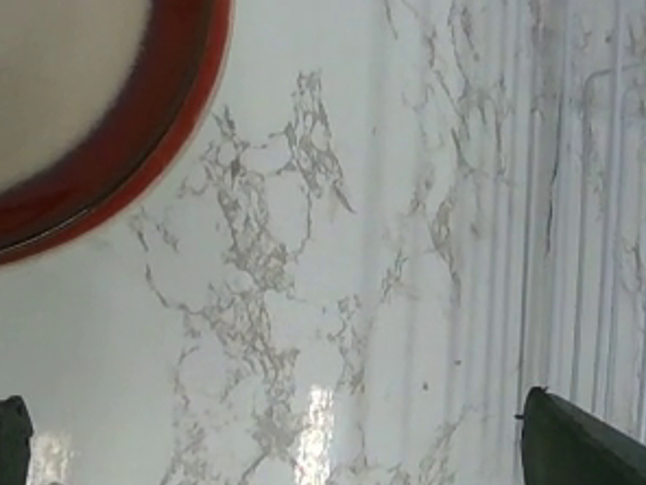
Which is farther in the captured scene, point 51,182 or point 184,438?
point 184,438

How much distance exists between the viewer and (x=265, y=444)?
340 mm

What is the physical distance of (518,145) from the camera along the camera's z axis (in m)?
0.430

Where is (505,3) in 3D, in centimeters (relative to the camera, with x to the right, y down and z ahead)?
(8.7, -11.5, 42.7)

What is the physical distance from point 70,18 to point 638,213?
341 millimetres

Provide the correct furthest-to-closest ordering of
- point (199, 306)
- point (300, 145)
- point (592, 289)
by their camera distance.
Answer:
point (592, 289)
point (300, 145)
point (199, 306)

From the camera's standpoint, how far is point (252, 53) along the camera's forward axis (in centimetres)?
34.4

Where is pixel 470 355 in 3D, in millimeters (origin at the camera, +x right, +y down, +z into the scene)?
(70, 54, 407)

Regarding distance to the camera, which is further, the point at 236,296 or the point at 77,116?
the point at 236,296

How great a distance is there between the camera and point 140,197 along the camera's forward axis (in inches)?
11.10

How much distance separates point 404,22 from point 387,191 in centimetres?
7.6

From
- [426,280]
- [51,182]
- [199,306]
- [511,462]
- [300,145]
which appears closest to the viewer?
[51,182]

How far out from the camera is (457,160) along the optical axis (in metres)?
0.406

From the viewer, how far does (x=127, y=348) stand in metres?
0.308

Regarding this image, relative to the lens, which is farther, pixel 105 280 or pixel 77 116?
pixel 105 280

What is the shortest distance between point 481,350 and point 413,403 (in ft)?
0.158

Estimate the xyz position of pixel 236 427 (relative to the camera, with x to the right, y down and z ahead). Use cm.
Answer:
(-3.4, 7.3, 33.3)

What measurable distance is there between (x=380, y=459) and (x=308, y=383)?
5.4cm

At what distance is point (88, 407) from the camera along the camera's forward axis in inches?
11.76

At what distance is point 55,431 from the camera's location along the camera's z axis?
291 millimetres

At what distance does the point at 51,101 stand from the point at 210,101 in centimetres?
8.5

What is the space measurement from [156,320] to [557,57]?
0.256 m

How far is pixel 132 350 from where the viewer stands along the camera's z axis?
1.014 ft
